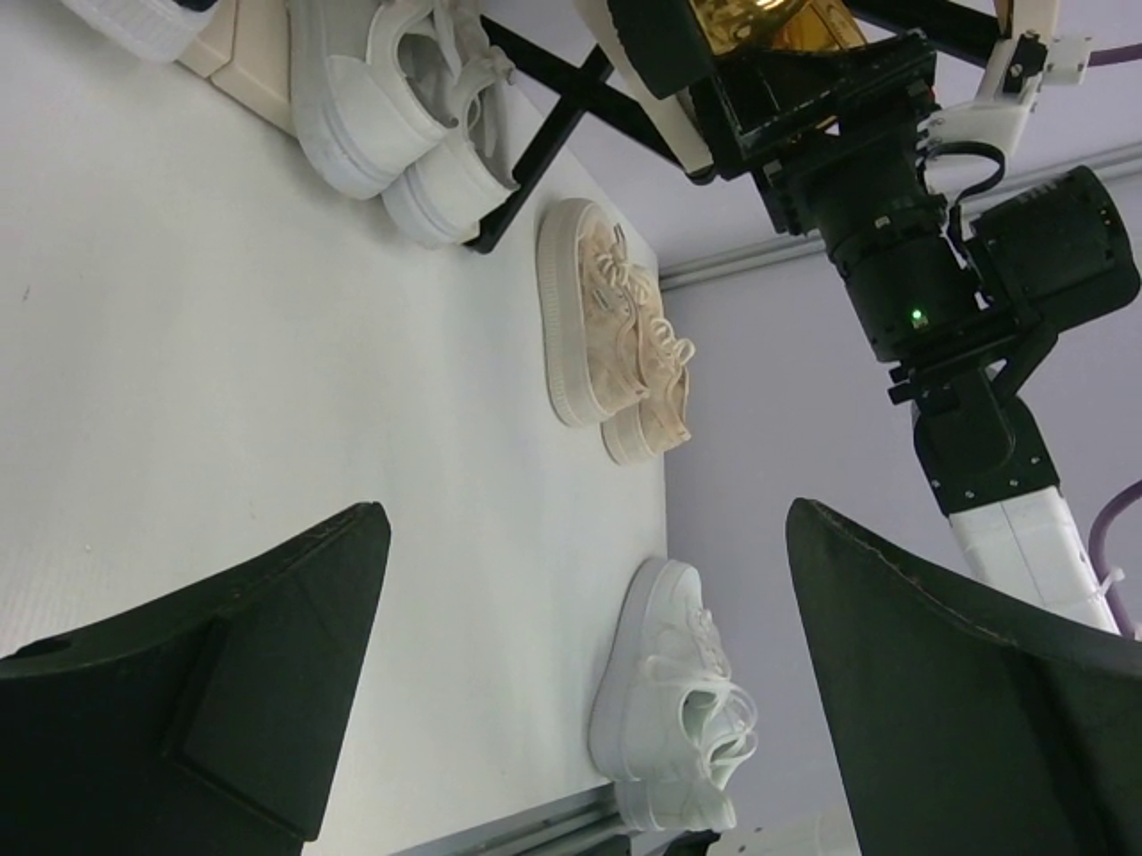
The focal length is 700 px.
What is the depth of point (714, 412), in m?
1.001
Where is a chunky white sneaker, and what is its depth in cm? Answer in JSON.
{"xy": [375, 66], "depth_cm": 39.6}
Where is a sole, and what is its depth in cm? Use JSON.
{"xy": [577, 405], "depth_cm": 70.1}
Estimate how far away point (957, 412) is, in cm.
35.6
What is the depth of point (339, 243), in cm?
47.9
